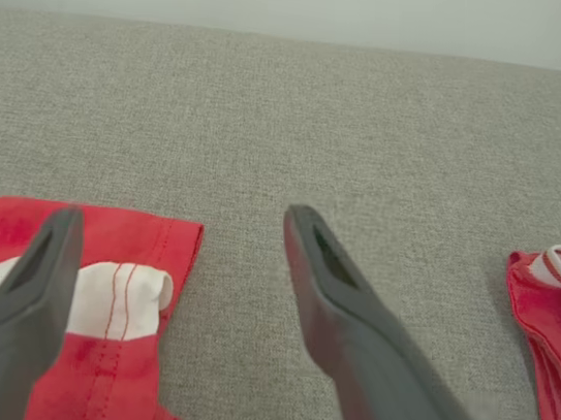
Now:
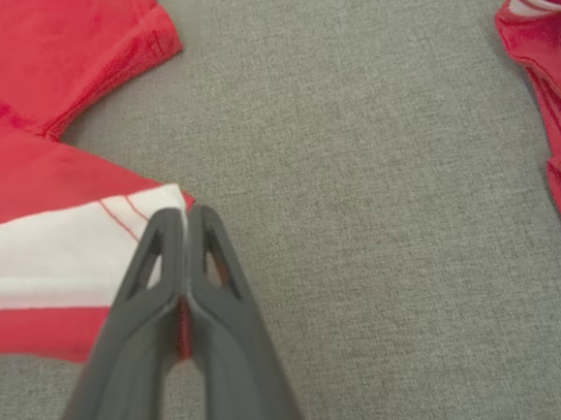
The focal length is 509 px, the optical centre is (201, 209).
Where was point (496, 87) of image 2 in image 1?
[492, 346]
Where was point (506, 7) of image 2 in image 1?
[526, 265]
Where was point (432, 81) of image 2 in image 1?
[425, 314]
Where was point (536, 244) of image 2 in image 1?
out of view
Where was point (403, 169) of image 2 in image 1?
hidden
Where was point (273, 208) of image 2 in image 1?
out of view
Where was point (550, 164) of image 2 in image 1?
out of view
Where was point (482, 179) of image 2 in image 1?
out of view
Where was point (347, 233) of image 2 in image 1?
out of view
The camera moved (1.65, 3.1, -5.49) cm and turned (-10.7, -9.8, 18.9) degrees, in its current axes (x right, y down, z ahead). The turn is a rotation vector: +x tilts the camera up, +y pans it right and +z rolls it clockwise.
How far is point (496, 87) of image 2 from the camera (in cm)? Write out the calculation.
Match in image 1: (492, 346)
Lens distortion: small
Corrected for the turn = (492, 346) rotated by (10.7, 9.8, -18.9) degrees = (632, 133)
Shift in x = 632 − 496 = 136 px
Pixels from centre = 632 − 201 = 431 px
Depth = (focal length × move right − pixels from centre × move ahead) ÷ shift = (509 × 1.65 − 431 × (-5.49)) ÷ 136 = (839.85 − (-2366.19)) ÷ 136 = 3206.04 ÷ 136 = 23.6 cm
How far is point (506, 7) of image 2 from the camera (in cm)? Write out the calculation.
Match in image 1: (526, 265)
Lens distortion: small
Corrected for the turn = (526, 265) rotated by (10.7, 9.8, -18.9) degrees = (656, 30)
Shift in x = 656 − 506 = 150 px
Pixels from centre = 656 − 201 = 455 px
Depth = (focal length × move right − pixels from centre × move ahead) ÷ shift = (509 × 1.65 − 455 × (-5.49)) ÷ 150 = (839.85 − (-2497.95)) ÷ 150 = 3337.8 ÷ 150 = 22.3 cm
